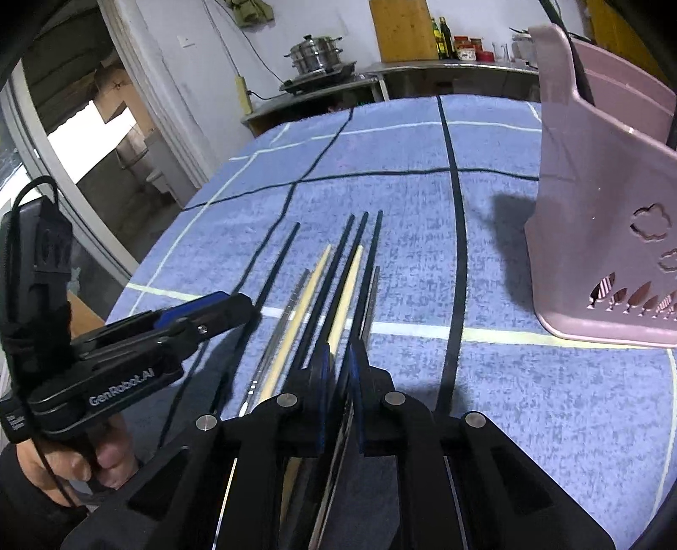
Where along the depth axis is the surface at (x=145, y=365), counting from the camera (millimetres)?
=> 75 millimetres
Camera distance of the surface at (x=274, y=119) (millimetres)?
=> 1224 millimetres
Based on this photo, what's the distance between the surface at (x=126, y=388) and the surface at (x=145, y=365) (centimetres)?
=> 1.4 centimetres
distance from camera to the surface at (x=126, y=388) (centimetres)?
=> 6.9 centimetres
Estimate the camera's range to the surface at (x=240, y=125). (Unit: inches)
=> 43.7 inches
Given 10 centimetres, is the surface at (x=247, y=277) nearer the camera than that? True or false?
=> false
